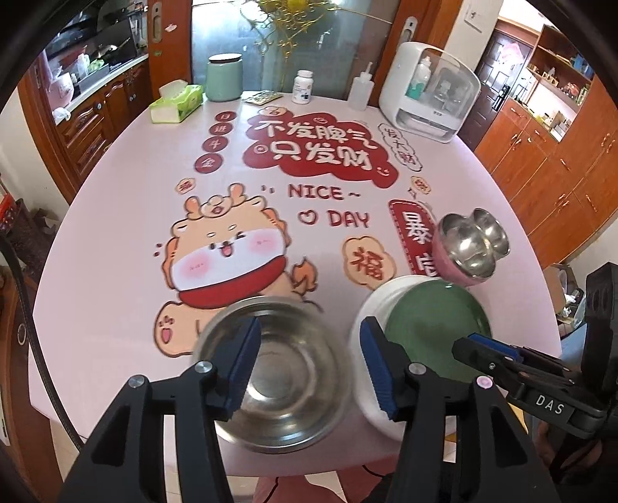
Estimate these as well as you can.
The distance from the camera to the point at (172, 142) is 409 mm.
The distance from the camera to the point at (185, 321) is 249 mm.
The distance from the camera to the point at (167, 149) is 396 mm.
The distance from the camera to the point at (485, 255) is 310 mm.
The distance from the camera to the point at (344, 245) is 341 mm.
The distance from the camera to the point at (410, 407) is 63 mm.
